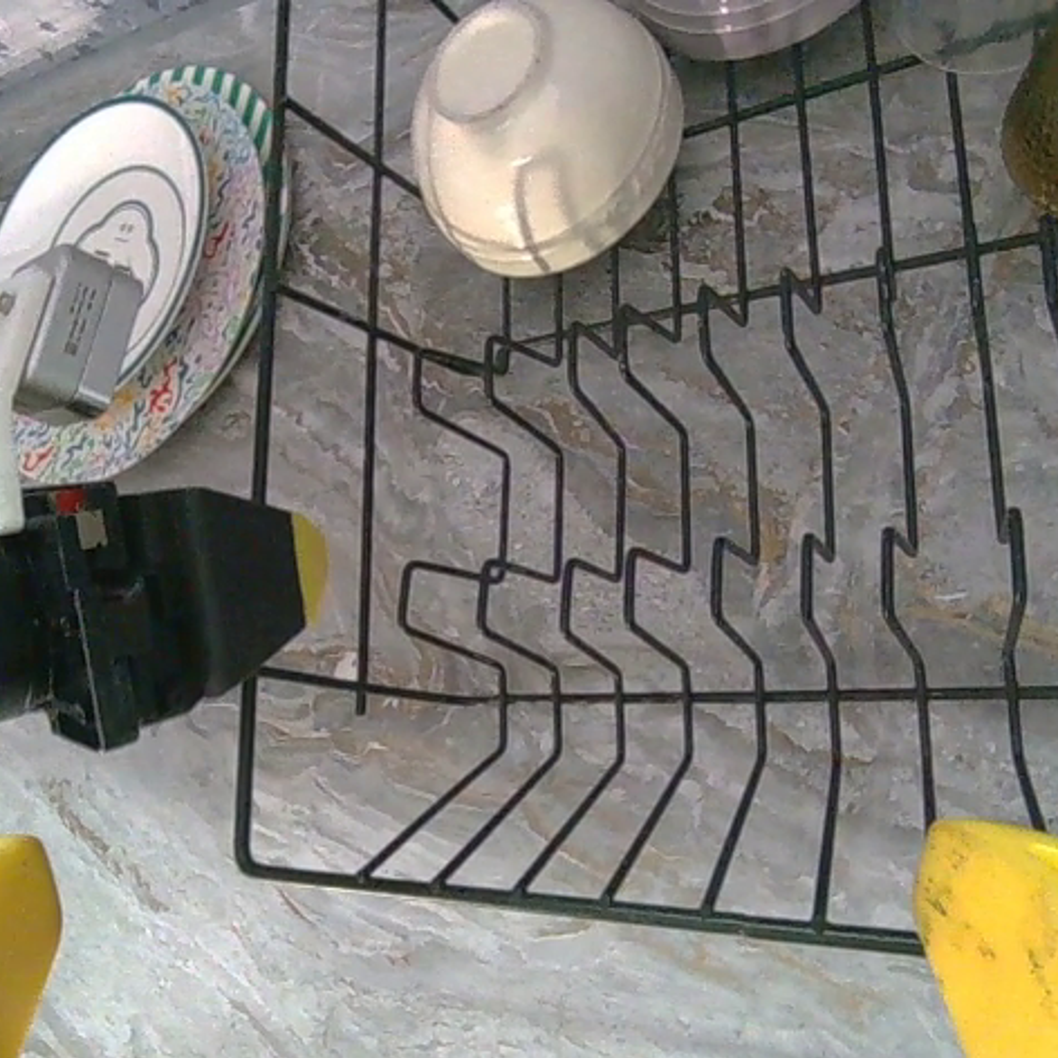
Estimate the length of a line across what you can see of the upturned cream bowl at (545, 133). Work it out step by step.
Physical size ≈ 10.8 cm
Edges: (411, 138), (680, 138)
Apparent size = 680 − 411 = 269 px
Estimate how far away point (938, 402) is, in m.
0.31
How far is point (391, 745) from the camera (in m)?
0.40
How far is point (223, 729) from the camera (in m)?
0.45
